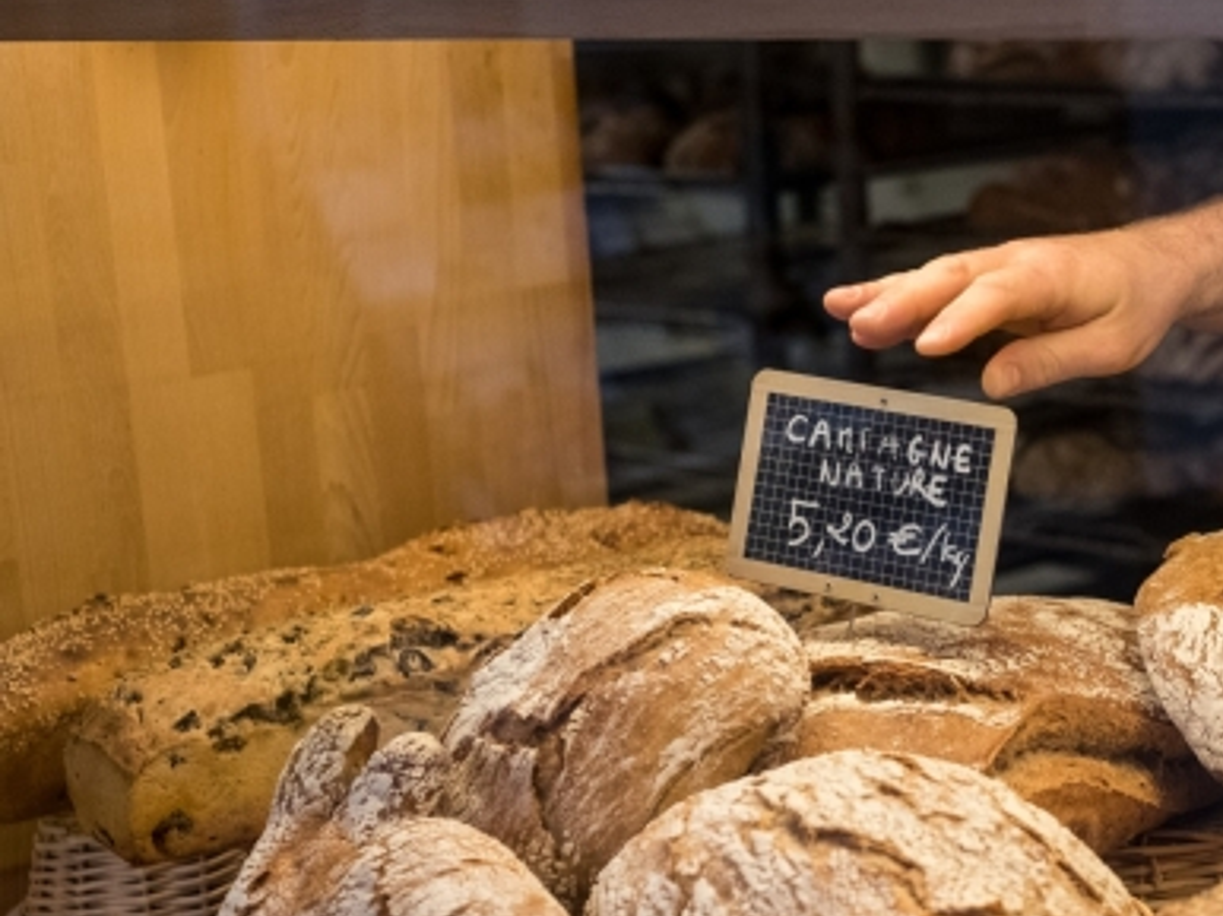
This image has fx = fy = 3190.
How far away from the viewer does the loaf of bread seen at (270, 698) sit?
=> 1427 mm
